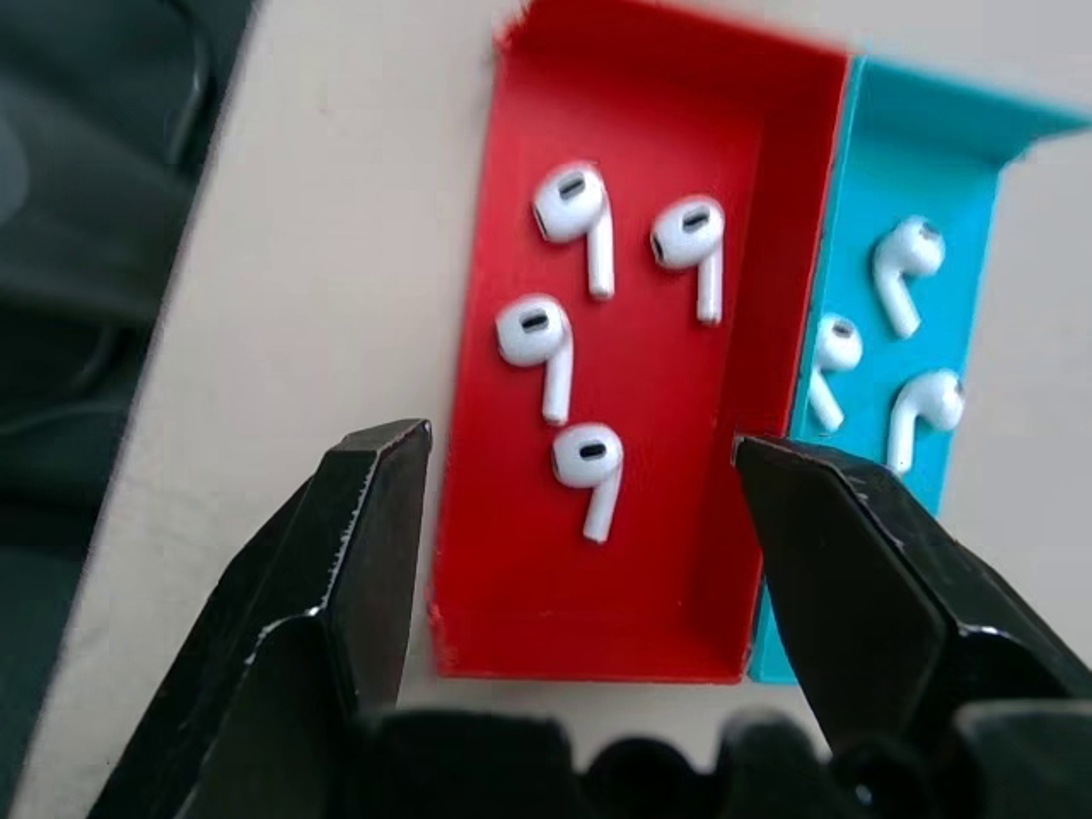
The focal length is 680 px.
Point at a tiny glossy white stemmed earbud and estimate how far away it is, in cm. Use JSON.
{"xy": [570, 200], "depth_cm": 15.5}
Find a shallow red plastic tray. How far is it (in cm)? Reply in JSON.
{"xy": [685, 103], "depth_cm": 16.8}
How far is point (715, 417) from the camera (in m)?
0.180
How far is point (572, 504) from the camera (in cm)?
17.4
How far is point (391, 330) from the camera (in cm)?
16.5
